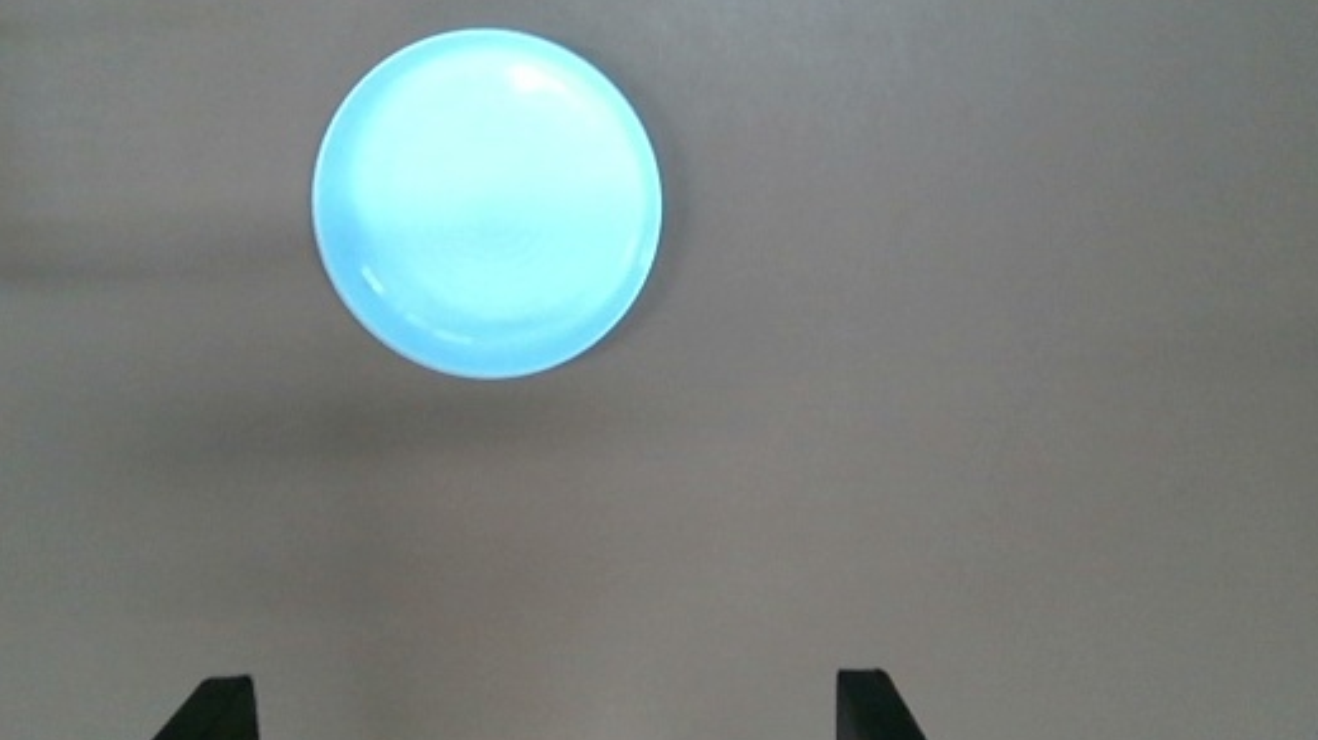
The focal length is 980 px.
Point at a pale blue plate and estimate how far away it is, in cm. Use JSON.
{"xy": [485, 176], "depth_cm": 53.2}
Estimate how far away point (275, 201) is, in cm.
53.4
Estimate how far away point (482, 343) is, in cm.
54.8
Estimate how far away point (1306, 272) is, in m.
0.553
